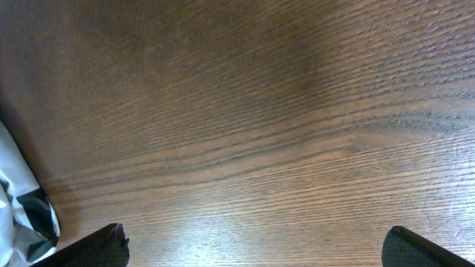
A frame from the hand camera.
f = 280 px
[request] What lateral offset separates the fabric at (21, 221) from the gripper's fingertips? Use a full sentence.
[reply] The off-center distance of the fabric at (21, 221) from the gripper centerline is 228 mm left.
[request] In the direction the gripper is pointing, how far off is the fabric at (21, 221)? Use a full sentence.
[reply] The along-axis distance from the fingertips to the fabric at (21, 221) works out to 136 mm.
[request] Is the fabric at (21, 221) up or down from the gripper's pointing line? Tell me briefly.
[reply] Move down.
